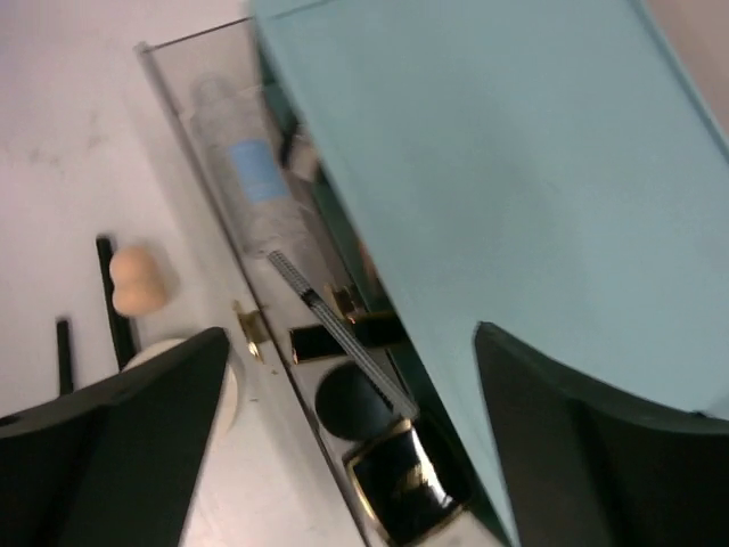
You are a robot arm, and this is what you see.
Behind the surface at (631, 305), at a greater camera distance, sits the surface at (280, 439), by 11.3 cm.
Measured in 3D, the distance from the surface at (25, 466) to the surface at (709, 99) is 62.5 cm.
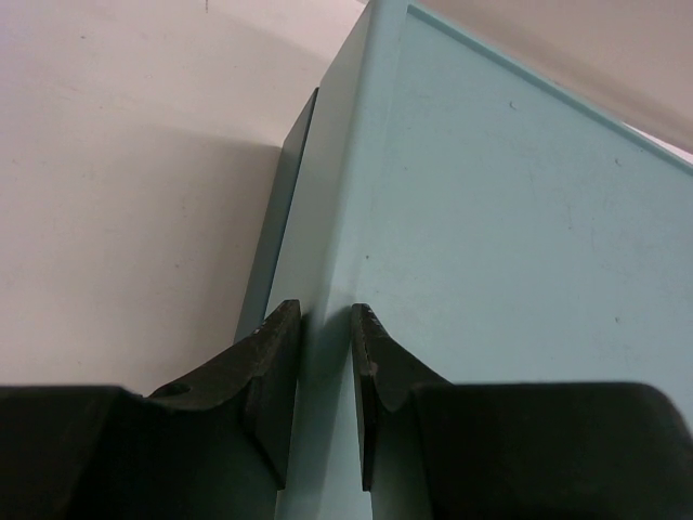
Behind the surface at (415, 425), at a greater camera distance, sits the surface at (121, 371), by 21.8 cm.
Measured in 3D, the distance from the surface at (533, 160) to the surface at (121, 371) is 26.5 cm.
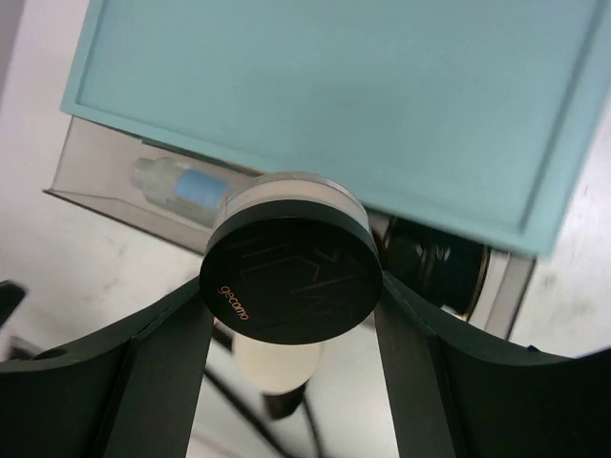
Measured in 3D, the distance from the surface at (410, 375) to the surface at (556, 231) is 12.1 cm.
